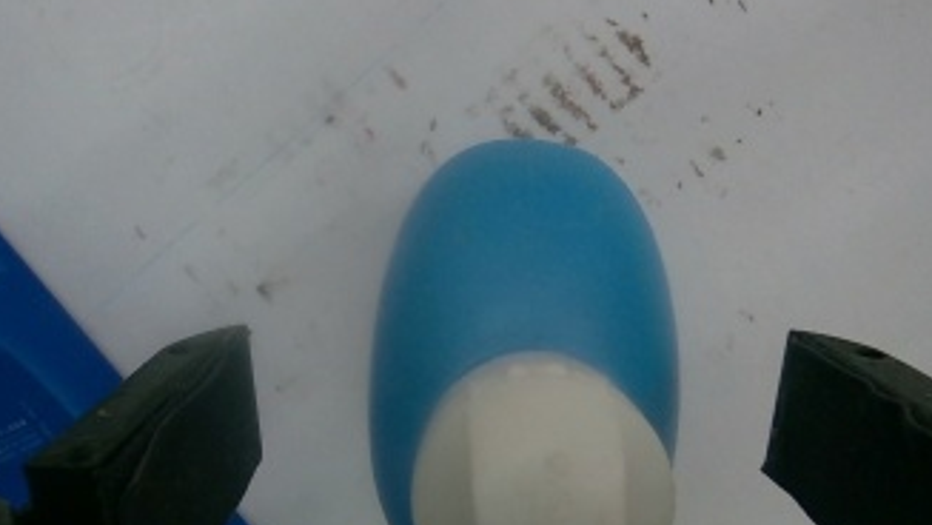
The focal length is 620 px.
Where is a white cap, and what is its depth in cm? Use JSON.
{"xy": [545, 475], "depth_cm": 6.8}
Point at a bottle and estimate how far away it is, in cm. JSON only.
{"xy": [523, 363], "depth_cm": 8.1}
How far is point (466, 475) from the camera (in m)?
0.073
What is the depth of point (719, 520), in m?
0.275
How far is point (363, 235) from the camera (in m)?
0.259
